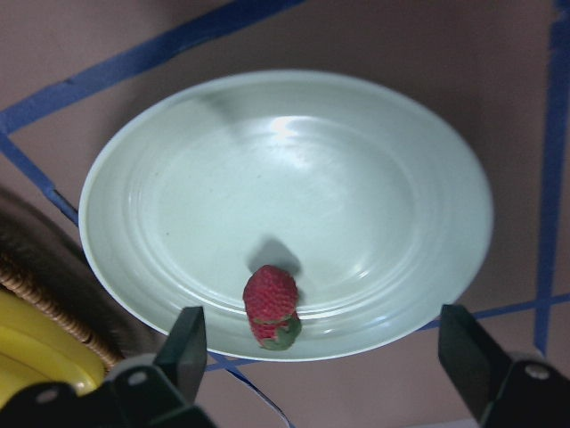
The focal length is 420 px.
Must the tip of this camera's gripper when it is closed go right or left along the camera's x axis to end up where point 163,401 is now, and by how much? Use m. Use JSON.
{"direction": "left", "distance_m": 0.038}

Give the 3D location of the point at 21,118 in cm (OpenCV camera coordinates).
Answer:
(-11.8, -4.1, 18.1)

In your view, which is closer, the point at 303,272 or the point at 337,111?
the point at 337,111

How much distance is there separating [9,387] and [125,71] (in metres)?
0.179

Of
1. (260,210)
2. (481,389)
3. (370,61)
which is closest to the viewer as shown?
(481,389)

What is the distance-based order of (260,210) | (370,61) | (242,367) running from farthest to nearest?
(242,367), (260,210), (370,61)

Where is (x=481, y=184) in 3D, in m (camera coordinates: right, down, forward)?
(0.080, -0.012, 0.175)

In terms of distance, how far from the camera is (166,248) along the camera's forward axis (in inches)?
8.94

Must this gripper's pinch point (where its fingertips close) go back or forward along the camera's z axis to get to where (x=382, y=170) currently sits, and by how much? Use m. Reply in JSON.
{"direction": "forward", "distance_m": 0.033}

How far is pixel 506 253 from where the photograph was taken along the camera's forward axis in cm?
24.1

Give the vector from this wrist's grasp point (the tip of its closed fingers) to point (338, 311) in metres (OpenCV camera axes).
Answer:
(0.018, 0.024, 0.104)

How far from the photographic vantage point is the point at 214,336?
0.266m

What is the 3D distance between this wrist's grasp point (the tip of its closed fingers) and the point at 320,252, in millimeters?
75

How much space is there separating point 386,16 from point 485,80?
0.050 meters

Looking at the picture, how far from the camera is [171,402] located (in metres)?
0.086

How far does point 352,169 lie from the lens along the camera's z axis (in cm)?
19.2

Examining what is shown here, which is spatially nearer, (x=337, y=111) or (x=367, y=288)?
(x=337, y=111)

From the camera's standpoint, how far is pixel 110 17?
0.496 ft

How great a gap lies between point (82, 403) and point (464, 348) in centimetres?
10.4

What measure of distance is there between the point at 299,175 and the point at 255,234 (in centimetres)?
4.6

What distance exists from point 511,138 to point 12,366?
0.926 feet

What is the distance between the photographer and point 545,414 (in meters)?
0.082

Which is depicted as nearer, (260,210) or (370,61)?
(370,61)

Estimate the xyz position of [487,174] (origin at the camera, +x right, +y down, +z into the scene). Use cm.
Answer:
(9.5, -1.9, 20.1)

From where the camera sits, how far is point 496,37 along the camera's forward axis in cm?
15.6

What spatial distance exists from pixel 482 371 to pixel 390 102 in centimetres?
9.3

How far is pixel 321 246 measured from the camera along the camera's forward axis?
0.752 feet
